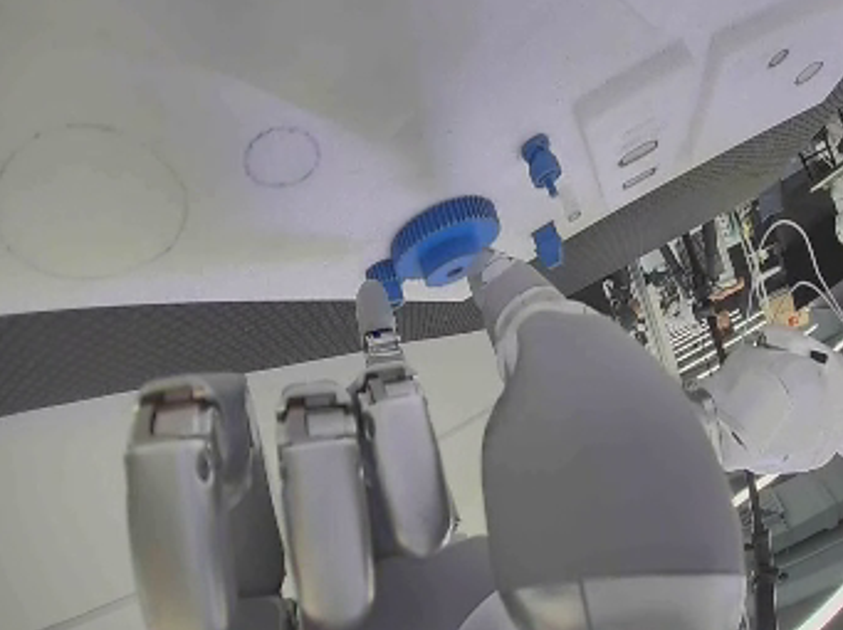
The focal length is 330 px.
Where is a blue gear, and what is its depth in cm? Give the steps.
Position in the image: (438, 245)
Endpoints: (396, 267), (496, 217)
Apparent size = √((496 − 396)² + (267 − 217)²) = 112 px
Physical size ≈ 5.5 cm
Depth = focal length × physical size / apparent size = 330 × 5.5 / 112 = 16.2 cm
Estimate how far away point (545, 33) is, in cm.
8.1
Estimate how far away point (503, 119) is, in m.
0.11
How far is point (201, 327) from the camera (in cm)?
15.9
